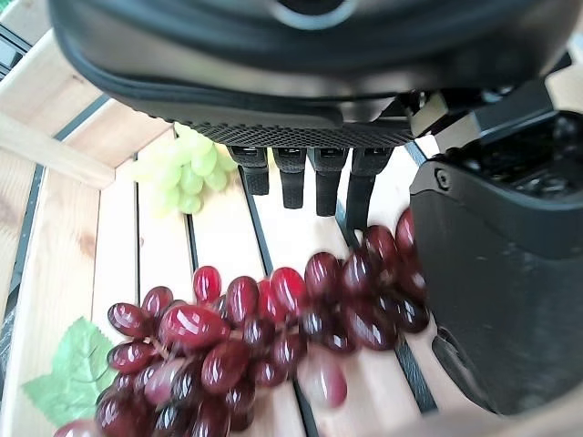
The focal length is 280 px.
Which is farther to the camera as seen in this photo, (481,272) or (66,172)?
(66,172)

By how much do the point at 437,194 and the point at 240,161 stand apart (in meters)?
0.09

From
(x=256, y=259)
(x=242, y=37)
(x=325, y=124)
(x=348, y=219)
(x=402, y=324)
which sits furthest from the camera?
(x=256, y=259)

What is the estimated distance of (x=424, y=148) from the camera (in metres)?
0.18

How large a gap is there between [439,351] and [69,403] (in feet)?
0.88

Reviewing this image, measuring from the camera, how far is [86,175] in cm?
34.3

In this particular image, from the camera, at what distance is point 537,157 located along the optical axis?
0.06 meters

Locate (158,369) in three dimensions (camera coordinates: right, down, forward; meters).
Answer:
(-0.081, 0.078, 0.152)

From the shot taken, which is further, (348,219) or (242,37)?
(348,219)

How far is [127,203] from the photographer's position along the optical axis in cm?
32.8

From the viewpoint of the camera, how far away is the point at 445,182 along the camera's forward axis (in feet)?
0.21

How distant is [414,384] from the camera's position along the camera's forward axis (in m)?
0.14

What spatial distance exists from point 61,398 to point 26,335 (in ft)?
0.20

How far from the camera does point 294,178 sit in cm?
13.8

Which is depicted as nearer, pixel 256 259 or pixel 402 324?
pixel 402 324

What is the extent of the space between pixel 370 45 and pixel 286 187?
0.338 feet

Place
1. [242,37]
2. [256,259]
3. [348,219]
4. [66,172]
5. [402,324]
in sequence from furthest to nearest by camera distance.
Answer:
[66,172], [256,259], [348,219], [402,324], [242,37]

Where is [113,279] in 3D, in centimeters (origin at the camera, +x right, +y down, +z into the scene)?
(-19.8, 5.4, 28.4)

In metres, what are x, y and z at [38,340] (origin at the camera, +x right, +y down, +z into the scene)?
(-0.226, 0.095, 0.231)

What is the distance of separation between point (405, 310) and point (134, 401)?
0.497 feet

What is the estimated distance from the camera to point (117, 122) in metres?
0.32

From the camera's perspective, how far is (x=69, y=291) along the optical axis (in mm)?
271

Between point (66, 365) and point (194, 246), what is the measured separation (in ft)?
0.43
